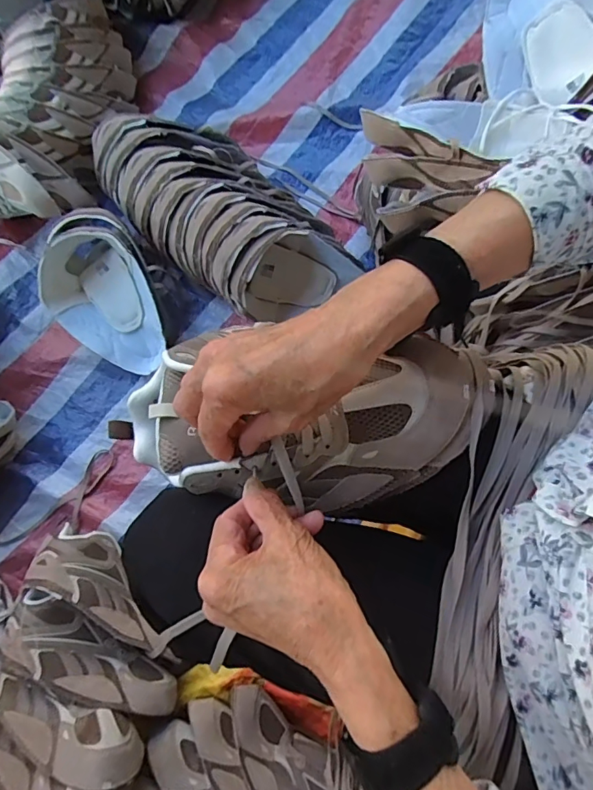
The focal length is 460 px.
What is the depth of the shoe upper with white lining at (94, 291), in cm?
79.2
